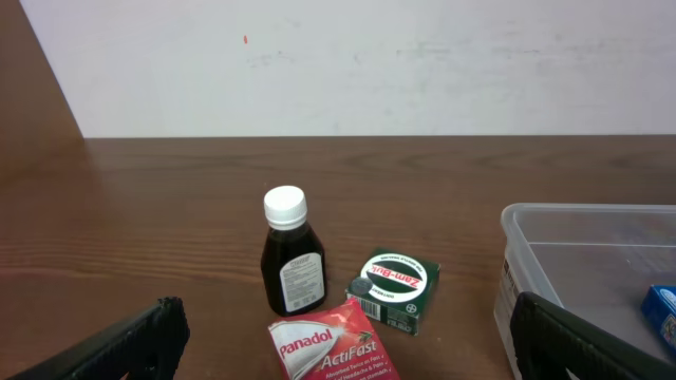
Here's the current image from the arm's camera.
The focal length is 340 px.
The green Zam-Buk box located at 393,286 width, in metres? Reply in plain English.

The breadth of the green Zam-Buk box located at 393,286 is about 0.06 metres.

Now find how far the white cap located at 285,205 is from the red packet located at 330,347. Report lengths in metres. Reply in plain English.

The straight-line distance between the red packet located at 330,347 and the white cap located at 285,205 is 0.10 metres.

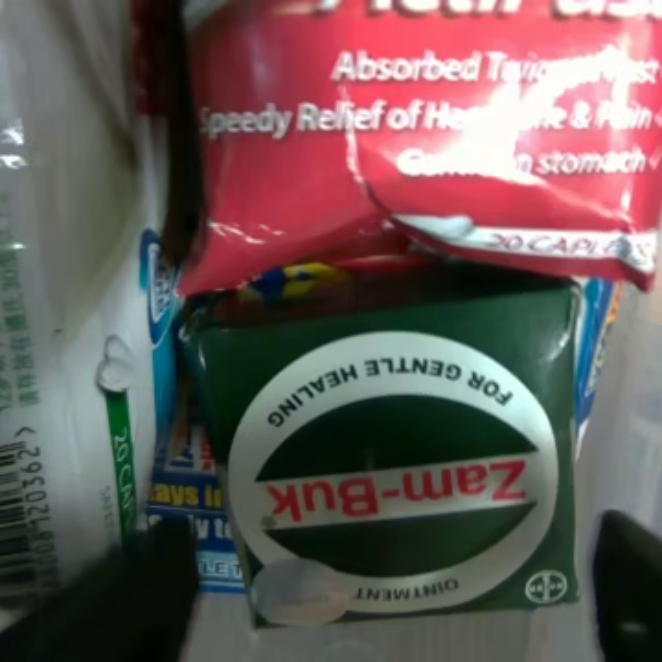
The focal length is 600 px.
Now find how far the green Zam-Buk box located at 385,385 is from the red medicine packet located at 455,122. Report lengths in metres. Reply in plain English.

The straight-line distance between the red medicine packet located at 455,122 and the green Zam-Buk box located at 385,385 is 0.04 metres.

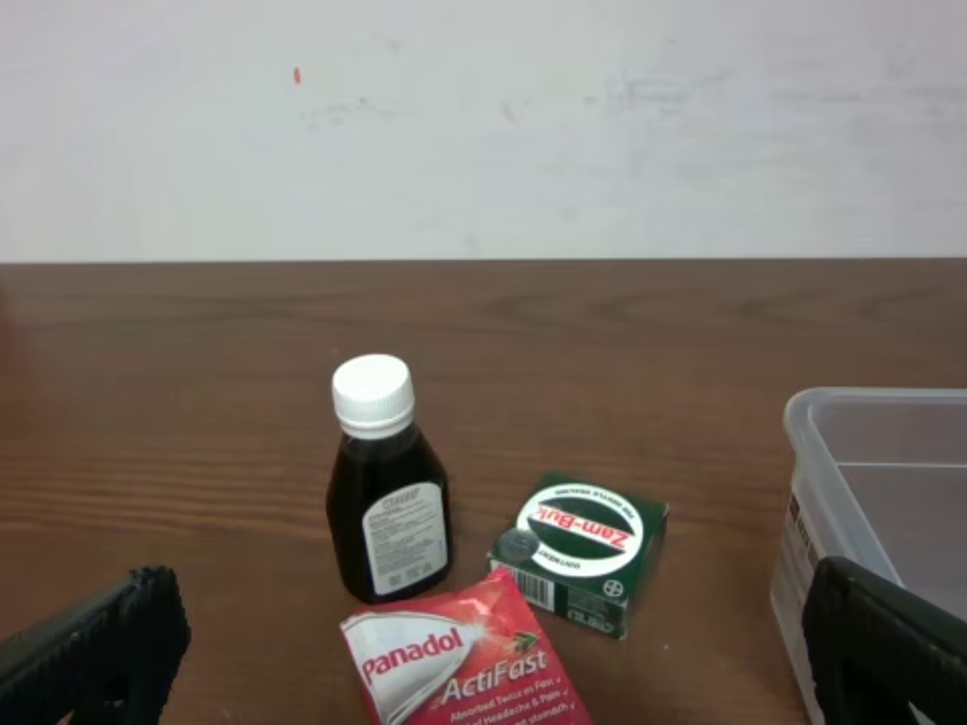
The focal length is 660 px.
Now find how far the white cap located at 373,391 is from the green Zam-Buk box located at 579,544. Report lengths in metres. Reply in plain English.

The straight-line distance between the green Zam-Buk box located at 579,544 and the white cap located at 373,391 is 0.11 metres.

